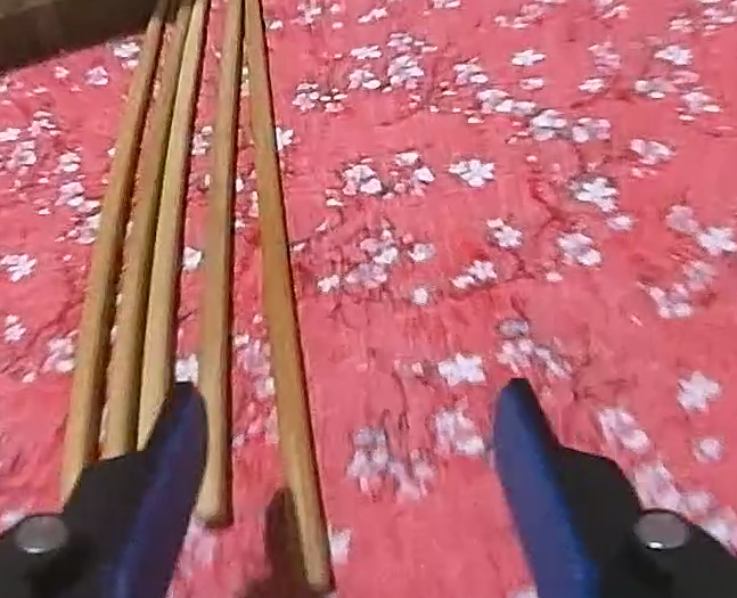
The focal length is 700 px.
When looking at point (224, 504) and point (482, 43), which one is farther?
point (482, 43)

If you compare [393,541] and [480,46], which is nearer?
[393,541]

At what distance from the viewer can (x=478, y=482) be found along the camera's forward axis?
0.15 metres

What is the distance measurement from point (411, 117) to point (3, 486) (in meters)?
0.17

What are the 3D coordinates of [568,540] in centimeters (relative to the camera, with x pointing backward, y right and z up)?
(-8.3, 2.5, -3.1)

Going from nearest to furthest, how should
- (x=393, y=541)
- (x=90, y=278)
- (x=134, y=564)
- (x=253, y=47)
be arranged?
(x=134, y=564), (x=393, y=541), (x=90, y=278), (x=253, y=47)

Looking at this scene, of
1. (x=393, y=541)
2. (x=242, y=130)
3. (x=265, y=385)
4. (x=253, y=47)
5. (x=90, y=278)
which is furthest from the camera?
(x=253, y=47)

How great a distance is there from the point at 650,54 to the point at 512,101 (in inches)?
2.39

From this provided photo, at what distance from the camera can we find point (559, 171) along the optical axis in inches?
7.91

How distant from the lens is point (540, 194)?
0.20m

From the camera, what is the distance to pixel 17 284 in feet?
0.67

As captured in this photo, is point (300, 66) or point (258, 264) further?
point (300, 66)

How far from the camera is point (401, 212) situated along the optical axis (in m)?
0.20

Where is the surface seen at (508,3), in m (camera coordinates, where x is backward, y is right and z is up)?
(-0.257, 0.056, 0.116)

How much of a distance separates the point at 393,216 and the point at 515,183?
37mm

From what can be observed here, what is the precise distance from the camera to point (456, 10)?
10.15 inches

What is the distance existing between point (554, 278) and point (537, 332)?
17mm

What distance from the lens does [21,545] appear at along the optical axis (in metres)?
0.08

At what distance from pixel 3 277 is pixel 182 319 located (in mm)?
71

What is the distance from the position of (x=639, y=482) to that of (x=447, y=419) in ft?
0.16

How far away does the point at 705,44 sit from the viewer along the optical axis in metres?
0.23

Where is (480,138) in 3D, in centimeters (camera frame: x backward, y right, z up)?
(-21.3, 3.5, 5.0)

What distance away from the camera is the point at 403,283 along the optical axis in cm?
18.6
